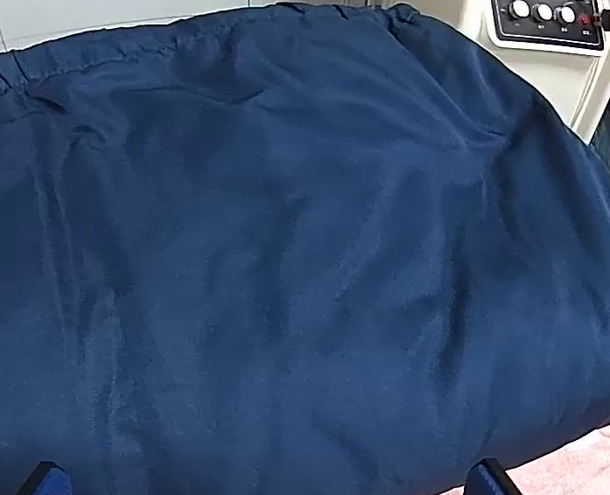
Camera distance of the point at [69, 428]?
A: 0.157 meters
B: 0.090 meters

A

For this image, determine the depth of the point at [46, 23].
A: 1.698 meters
B: 0.949 meters

B

Tell me the distance from the viewpoint to the point at [400, 424].
A: 0.344 meters
B: 0.187 meters

B

Determine whether the point at [295, 406] is positioned farther from the camera than the point at [253, 175].
A: No
B: Yes

A

Camera-to-point at [499, 36] range?
A: 0.186 meters
B: 0.360 meters
C: 0.700 meters

C

What's the distance between the point at [50, 115] and the point at [253, 175]?
A: 0.054 meters
B: 0.204 meters
C: 0.028 meters
D: 0.105 meters

D

